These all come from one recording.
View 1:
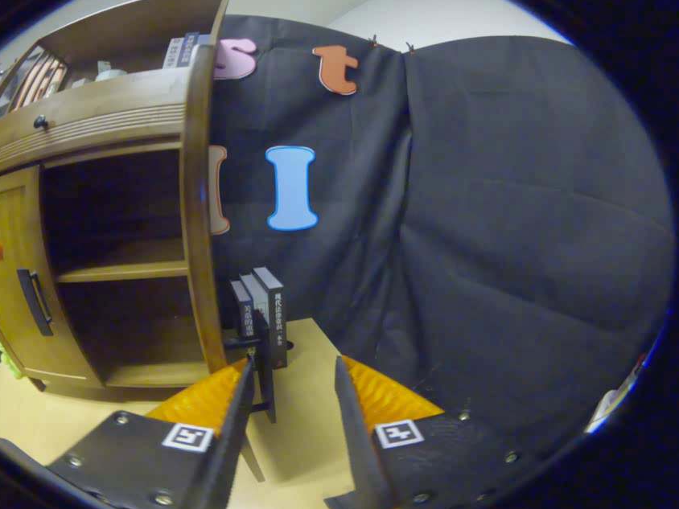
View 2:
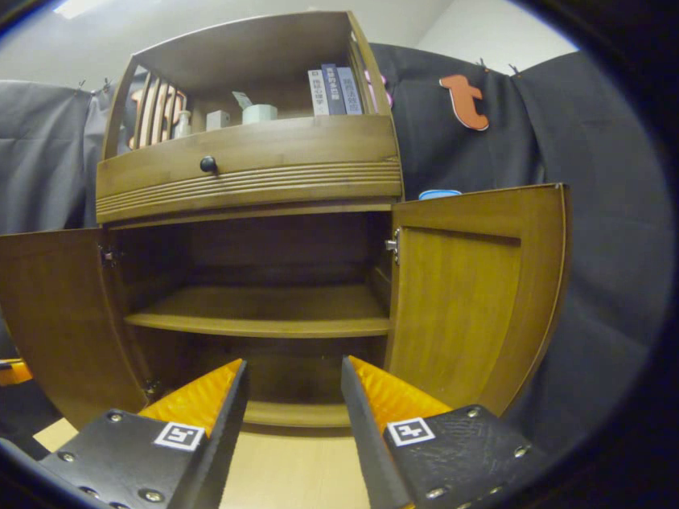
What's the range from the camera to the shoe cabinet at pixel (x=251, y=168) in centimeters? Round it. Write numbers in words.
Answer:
thirty-five centimetres
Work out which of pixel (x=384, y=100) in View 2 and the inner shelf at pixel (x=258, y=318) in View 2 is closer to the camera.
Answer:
pixel (x=384, y=100) in View 2
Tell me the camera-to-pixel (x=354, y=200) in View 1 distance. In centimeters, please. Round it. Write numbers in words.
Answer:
eighty-five centimetres
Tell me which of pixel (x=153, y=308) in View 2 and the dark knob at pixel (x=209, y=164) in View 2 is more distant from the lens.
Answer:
pixel (x=153, y=308) in View 2
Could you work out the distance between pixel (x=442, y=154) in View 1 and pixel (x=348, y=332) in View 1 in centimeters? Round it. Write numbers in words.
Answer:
eighty-three centimetres
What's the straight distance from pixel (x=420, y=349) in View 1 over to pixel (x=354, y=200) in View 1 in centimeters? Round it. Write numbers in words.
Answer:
sixty-five centimetres
